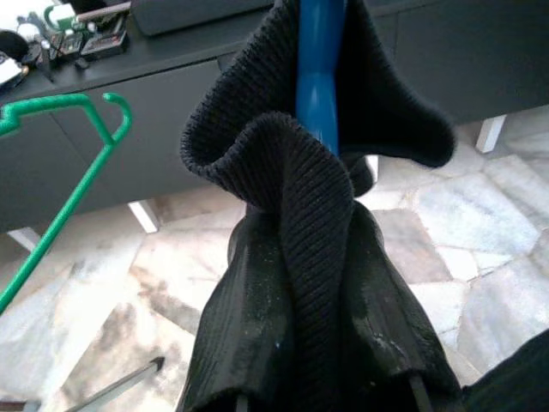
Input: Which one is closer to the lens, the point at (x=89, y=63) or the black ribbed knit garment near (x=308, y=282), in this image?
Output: Pretty sure it's the black ribbed knit garment near (x=308, y=282).
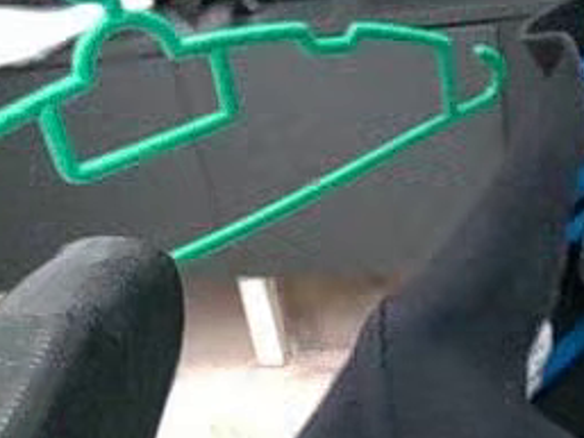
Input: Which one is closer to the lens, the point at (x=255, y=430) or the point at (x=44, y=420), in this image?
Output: Pretty sure it's the point at (x=44, y=420).
